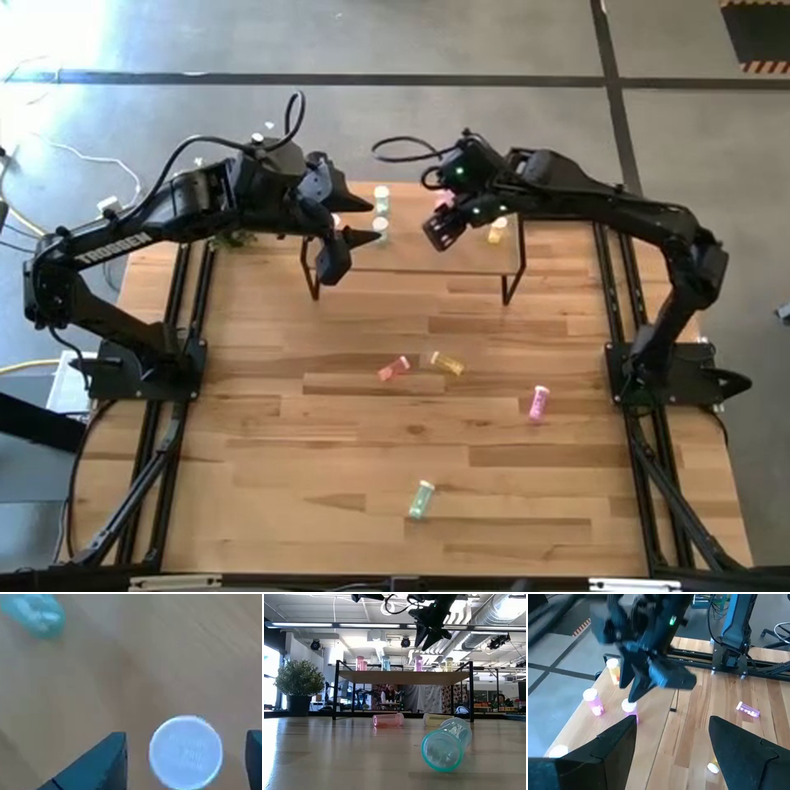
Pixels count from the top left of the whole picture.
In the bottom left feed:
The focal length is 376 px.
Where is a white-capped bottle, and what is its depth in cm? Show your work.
Position in the image: (184, 754)
Opposite edges: (149, 753), (223, 753)
Size in pixels = 223 − 149 = 74 px
Actual size ≈ 2.6 cm
Distance = focal length × actual size ÷ size in pixels = 376 × 2.6 ÷ 74 = 13.2 cm
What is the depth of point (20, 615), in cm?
18.8
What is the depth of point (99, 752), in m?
0.089
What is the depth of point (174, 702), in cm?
20.1
